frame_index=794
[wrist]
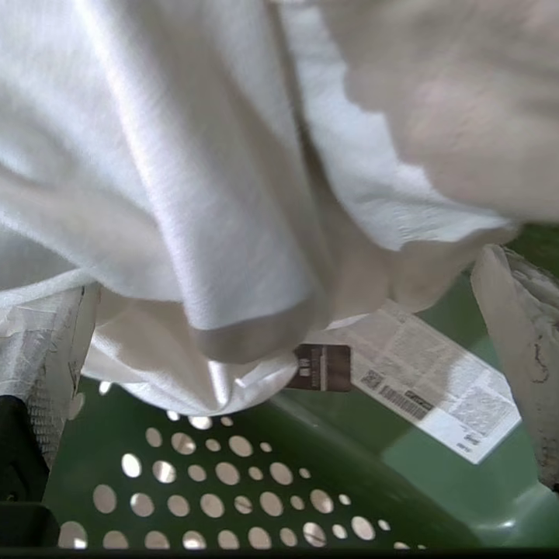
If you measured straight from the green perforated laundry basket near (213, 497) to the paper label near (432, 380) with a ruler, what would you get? About 17.3 centimeters
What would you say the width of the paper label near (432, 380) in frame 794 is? About 6.7 centimeters
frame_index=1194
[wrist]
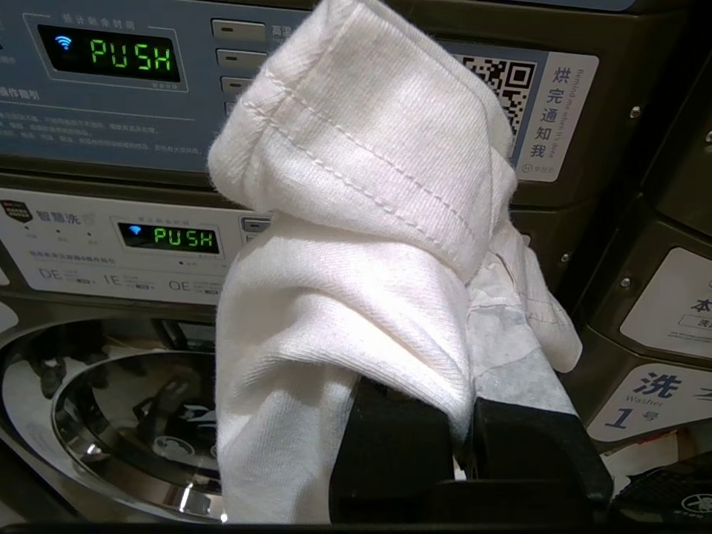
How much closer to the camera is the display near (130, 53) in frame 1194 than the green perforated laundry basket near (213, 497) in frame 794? 5.5 centimeters
